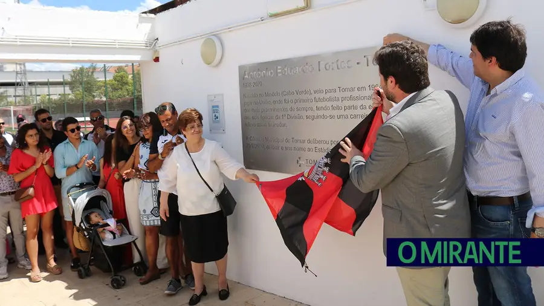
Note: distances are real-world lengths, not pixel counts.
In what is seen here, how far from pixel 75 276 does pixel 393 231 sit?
4192mm

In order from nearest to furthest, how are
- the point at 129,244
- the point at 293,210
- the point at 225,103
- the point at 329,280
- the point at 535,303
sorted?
the point at 535,303
the point at 293,210
the point at 329,280
the point at 225,103
the point at 129,244

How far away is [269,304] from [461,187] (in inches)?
92.0

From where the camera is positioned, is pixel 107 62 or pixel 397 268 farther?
pixel 107 62

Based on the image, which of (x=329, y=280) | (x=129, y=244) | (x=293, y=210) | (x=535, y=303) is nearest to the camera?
(x=535, y=303)

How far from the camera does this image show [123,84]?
1411 centimetres

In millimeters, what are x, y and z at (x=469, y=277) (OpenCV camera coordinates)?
(1293, 817, 2859)

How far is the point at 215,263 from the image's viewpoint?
4645 mm

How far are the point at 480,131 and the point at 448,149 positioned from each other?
0.22 meters

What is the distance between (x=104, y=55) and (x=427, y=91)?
4.32 meters

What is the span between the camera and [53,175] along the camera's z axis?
5.18m

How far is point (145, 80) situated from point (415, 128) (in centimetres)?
437

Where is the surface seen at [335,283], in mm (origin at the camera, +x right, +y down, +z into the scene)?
(528, 1095, 3652)

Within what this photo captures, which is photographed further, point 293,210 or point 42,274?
point 42,274

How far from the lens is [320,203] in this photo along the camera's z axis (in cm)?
301

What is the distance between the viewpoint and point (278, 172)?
3887 millimetres

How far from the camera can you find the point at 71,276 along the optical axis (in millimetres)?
5113

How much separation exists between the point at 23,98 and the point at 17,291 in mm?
22255

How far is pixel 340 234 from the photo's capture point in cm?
356

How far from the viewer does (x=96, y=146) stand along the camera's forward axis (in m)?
5.36

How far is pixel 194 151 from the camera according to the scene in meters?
3.89

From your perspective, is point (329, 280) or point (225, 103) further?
point (225, 103)

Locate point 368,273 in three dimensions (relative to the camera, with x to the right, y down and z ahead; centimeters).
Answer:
(75, 93, 339)
